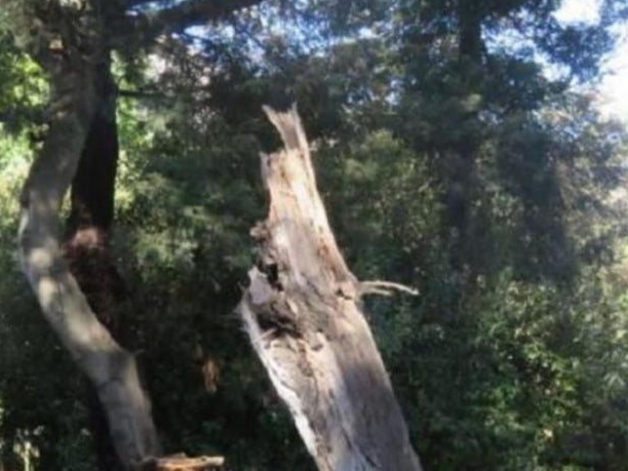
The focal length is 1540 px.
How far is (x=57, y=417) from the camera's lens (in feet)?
65.8

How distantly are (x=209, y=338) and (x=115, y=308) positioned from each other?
1.15m

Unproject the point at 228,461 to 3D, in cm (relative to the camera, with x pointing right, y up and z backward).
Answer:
(-98, -258, -1762)

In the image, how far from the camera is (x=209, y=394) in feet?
58.5

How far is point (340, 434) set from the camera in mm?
11627

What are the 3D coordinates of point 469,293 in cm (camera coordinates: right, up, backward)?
(177, -66, -1754)

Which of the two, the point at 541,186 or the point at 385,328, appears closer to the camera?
the point at 385,328

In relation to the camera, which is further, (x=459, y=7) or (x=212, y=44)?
(x=459, y=7)

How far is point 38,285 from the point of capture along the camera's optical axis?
51.3 ft

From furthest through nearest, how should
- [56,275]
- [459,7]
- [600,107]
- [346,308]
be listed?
[600,107] > [459,7] > [56,275] > [346,308]

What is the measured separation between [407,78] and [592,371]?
4314mm

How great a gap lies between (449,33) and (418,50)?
2.09 feet

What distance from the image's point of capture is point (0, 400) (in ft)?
69.7

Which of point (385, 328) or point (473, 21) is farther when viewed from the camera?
point (473, 21)

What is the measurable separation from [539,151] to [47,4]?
703cm

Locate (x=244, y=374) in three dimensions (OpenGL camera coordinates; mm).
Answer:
(-762, -1526, -17021)

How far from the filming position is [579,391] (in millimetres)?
17507

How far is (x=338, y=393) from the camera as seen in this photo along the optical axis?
11666 millimetres

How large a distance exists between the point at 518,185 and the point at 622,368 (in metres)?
3.15

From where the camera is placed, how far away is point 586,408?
695 inches

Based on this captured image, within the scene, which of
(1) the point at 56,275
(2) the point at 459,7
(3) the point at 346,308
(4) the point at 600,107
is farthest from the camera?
(4) the point at 600,107

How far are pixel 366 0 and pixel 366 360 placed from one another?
18.8ft

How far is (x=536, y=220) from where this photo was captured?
20.2m
